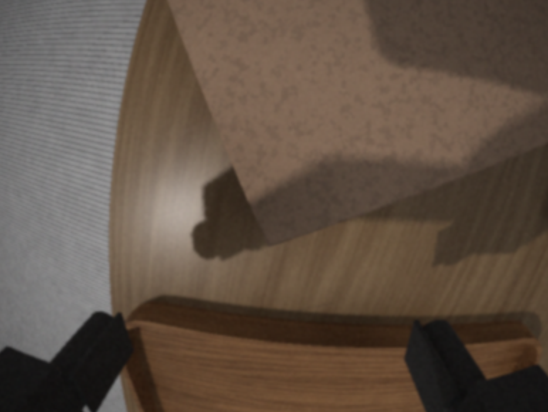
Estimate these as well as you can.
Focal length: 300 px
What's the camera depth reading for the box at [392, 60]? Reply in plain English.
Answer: The z-distance from the camera to the box at [392, 60] is 6.5 centimeters.
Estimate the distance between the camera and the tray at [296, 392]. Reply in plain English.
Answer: Relative to the camera, the tray at [296, 392] sits at a depth of 16.0 centimeters.
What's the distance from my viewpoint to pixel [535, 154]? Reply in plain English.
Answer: Pixel [535, 154] is at a depth of 10.9 centimeters.
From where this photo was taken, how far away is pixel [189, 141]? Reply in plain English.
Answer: In camera coordinates, pixel [189, 141] has a depth of 12.8 centimeters.
